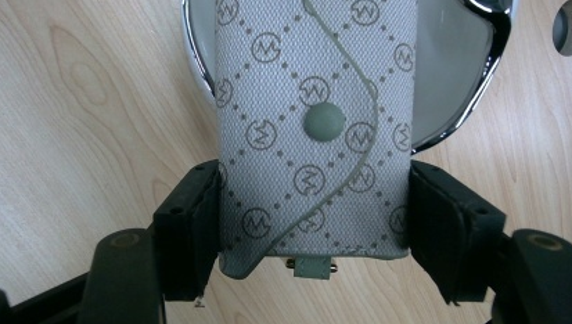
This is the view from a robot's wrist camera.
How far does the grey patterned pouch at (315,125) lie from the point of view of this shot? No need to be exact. about 0.08 metres
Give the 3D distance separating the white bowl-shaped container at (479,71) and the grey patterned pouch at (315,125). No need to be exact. about 0.08 metres
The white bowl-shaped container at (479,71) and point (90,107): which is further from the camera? point (90,107)
